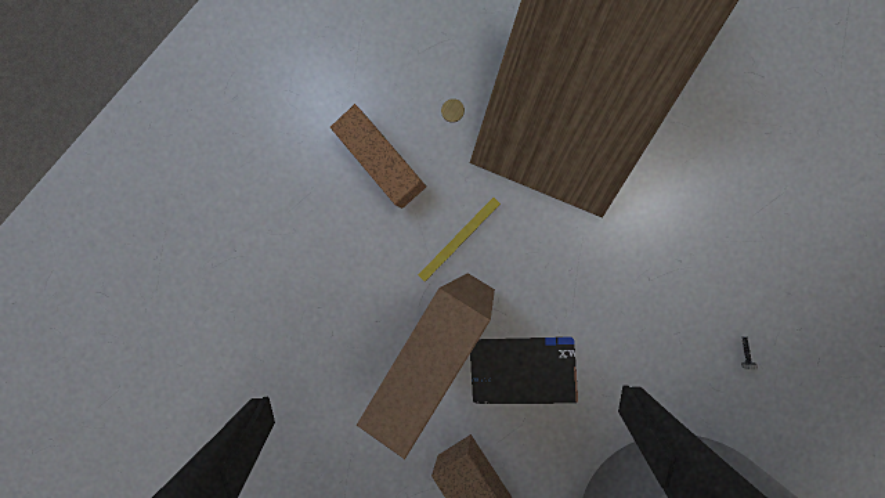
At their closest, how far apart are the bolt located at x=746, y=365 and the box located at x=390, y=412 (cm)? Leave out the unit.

19.0

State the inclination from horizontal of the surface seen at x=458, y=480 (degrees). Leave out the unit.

0

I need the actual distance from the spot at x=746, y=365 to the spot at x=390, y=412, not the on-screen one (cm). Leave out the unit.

28.0

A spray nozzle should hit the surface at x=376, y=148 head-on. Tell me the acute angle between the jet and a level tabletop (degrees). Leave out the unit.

90

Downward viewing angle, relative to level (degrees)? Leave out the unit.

82

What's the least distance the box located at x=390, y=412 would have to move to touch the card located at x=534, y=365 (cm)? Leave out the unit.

0.5

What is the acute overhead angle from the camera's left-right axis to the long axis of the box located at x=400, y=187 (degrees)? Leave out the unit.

50

